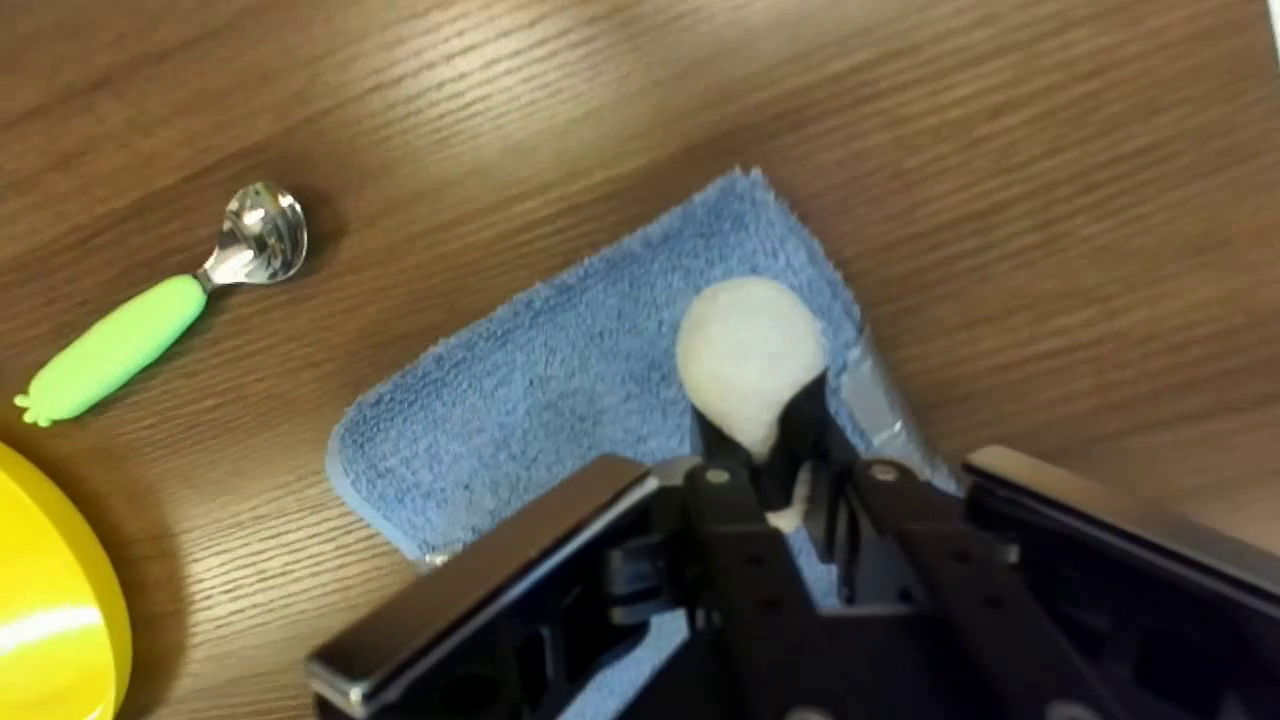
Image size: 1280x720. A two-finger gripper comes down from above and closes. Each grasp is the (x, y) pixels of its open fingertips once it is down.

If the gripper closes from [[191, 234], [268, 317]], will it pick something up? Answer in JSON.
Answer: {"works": true}

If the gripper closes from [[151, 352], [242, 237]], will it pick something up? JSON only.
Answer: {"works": false, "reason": "too_narrow"}

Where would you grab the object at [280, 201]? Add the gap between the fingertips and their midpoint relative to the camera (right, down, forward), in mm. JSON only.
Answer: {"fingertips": [[134, 264], [208, 359]], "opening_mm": 43, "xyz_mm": [-176, -19, 273]}

